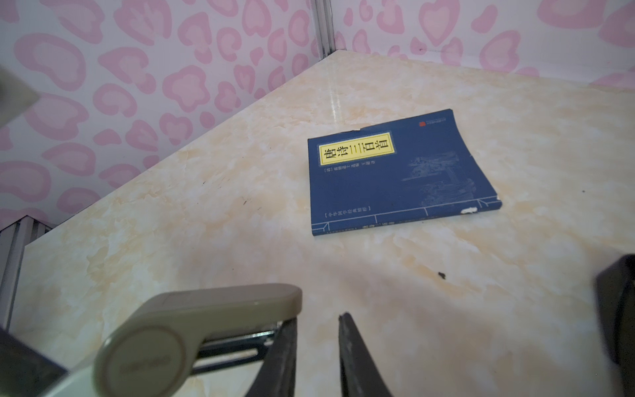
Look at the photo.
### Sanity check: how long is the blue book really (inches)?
7.2in

